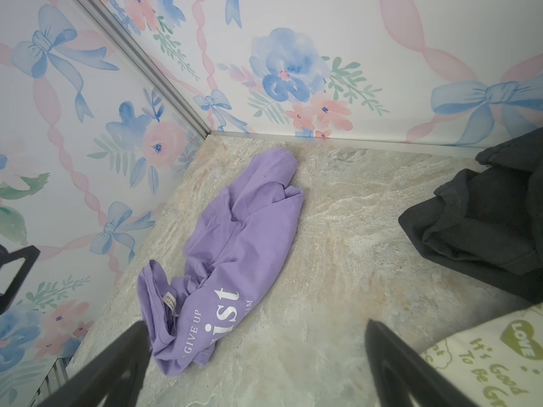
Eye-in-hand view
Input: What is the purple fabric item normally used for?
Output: wearing as clothing
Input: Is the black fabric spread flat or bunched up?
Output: The black fabric is bunched up.
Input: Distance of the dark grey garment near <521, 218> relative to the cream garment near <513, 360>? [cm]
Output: approx. 12.5 cm
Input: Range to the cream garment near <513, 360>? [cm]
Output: approx. 22.1 cm
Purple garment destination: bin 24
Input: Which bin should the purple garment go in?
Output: The purple garment should go in bin 24.
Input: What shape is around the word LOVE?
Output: heart
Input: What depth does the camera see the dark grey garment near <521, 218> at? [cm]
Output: approx. 24.6 cm
